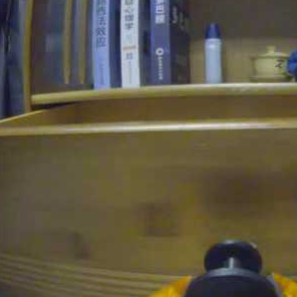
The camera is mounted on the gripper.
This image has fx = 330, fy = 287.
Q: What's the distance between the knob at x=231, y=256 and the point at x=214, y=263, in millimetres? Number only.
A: 9
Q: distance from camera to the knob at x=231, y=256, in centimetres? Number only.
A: 14.1
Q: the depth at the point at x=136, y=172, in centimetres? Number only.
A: 15.0
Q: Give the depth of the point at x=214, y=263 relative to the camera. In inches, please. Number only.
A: 5.6
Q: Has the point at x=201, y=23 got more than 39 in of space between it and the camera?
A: no
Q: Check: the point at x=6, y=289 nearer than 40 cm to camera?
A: yes
